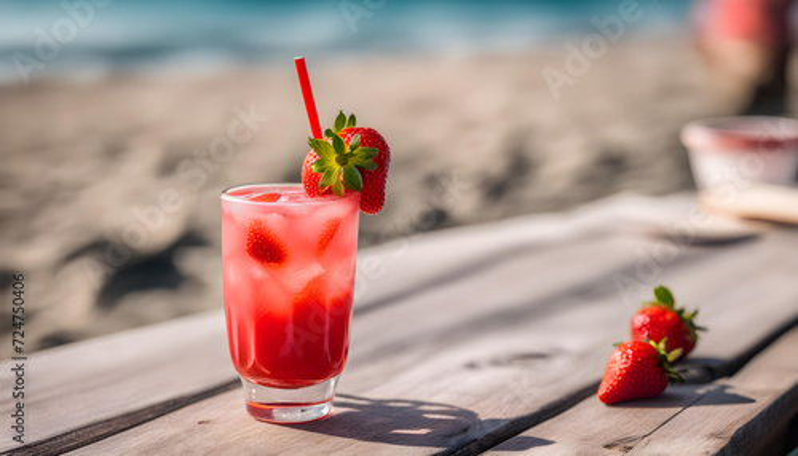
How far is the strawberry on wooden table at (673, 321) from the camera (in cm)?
117.9
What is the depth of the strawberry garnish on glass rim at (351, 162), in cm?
107.8
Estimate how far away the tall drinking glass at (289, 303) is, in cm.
109.1
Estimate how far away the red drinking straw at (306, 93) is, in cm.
111.1
